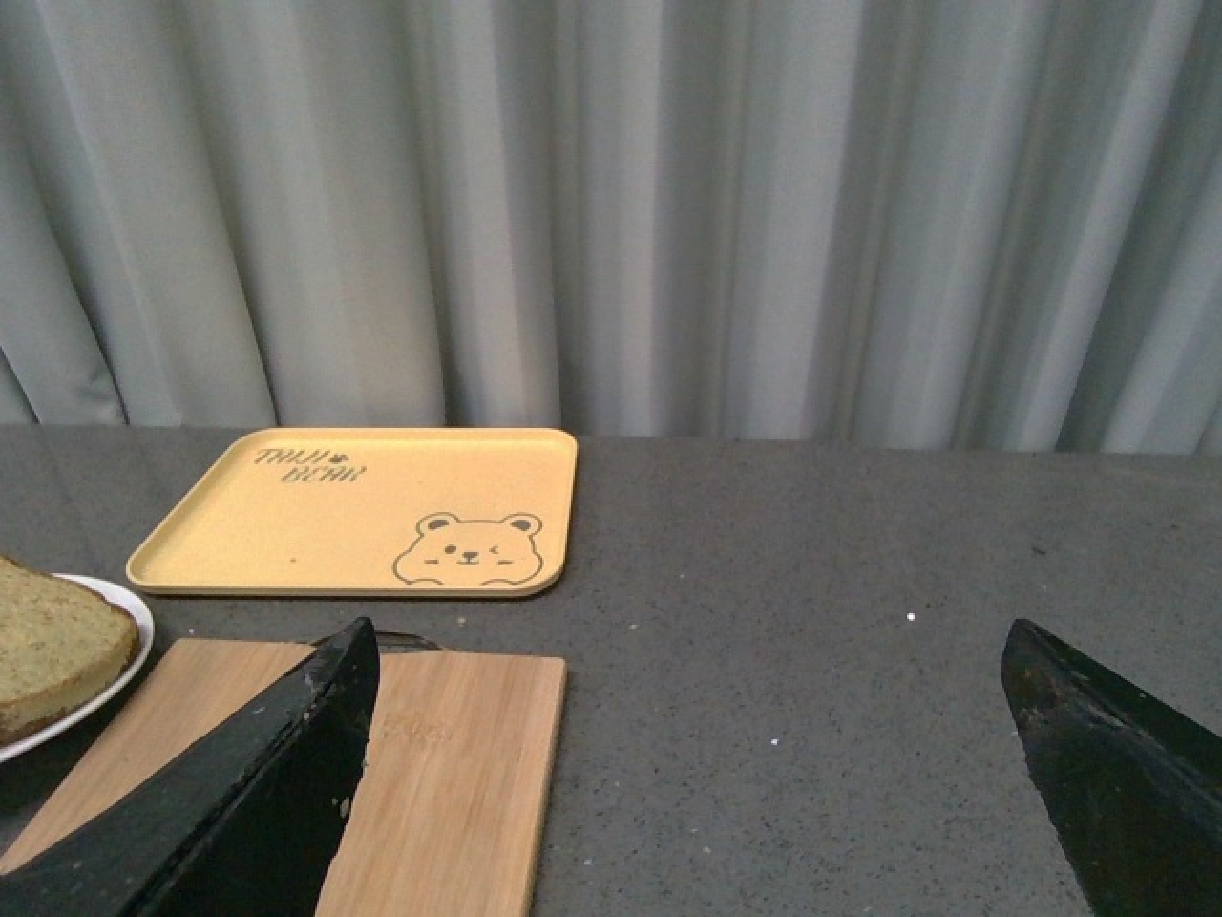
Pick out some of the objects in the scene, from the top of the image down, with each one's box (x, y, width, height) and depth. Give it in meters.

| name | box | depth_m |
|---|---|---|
| gray curtain | [0, 0, 1222, 453] | 0.633 |
| yellow tray | [126, 428, 451, 170] | 0.623 |
| bread slice | [0, 556, 139, 189] | 0.420 |
| white plate | [0, 573, 155, 189] | 0.497 |
| wooden cutting board | [0, 640, 565, 277] | 0.356 |

